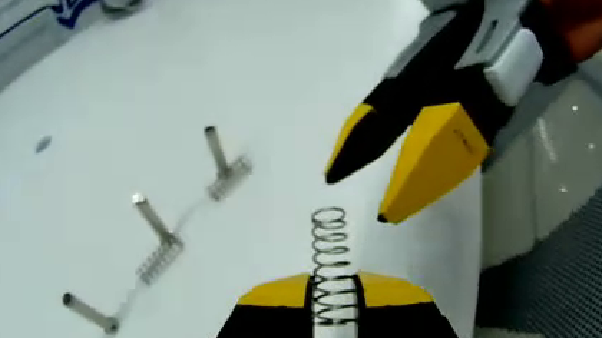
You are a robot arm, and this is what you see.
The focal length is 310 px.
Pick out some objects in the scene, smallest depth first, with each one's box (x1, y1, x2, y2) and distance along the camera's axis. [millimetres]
1. metal rod: [132, 193, 175, 245], 195 mm
2. metal rod: [205, 126, 229, 178], 254 mm

